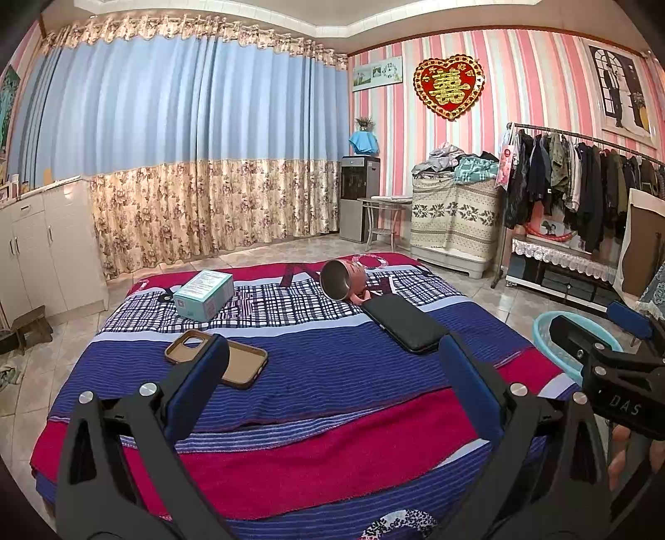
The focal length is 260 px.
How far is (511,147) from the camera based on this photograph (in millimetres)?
1456

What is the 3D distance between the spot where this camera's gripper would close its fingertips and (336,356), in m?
0.225

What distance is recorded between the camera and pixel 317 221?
3.143 meters

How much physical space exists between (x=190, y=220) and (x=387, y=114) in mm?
2482

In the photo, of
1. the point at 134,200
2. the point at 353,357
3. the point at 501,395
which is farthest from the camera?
the point at 134,200

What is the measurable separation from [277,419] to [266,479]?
0.075 metres

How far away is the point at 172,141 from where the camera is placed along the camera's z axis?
1.787m

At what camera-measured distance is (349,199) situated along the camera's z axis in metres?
3.040

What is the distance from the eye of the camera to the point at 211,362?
8.8 centimetres

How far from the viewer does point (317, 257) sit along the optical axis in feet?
8.101

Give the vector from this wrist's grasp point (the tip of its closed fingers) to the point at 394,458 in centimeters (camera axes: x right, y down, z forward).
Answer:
(5.7, 14.6, 5.1)

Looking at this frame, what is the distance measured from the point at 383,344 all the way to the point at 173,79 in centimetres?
267.1

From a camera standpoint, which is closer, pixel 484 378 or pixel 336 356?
pixel 484 378

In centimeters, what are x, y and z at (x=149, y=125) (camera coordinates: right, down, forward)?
(-161.2, -121.5, 157.8)

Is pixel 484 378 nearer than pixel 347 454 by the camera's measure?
Yes

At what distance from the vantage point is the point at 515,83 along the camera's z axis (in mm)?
1501

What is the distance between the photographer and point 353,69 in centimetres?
277.1

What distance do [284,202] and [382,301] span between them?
2548mm

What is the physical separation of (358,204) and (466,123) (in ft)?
5.085

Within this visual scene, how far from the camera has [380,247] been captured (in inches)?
110.18

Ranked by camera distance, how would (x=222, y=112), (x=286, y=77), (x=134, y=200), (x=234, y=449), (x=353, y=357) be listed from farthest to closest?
1. (x=286, y=77)
2. (x=222, y=112)
3. (x=134, y=200)
4. (x=353, y=357)
5. (x=234, y=449)

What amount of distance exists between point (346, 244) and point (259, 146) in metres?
1.461

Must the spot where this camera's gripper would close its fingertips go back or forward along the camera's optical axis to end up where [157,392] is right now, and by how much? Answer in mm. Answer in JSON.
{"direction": "back", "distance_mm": 72}

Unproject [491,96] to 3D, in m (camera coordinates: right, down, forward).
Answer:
(1.545, -1.635, 1.742)

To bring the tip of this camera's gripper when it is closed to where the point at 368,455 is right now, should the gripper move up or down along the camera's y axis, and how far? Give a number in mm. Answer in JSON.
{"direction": "down", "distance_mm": 143}

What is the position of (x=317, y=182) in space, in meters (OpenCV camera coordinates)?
(-0.177, -0.979, 2.988)

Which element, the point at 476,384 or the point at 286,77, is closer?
the point at 476,384
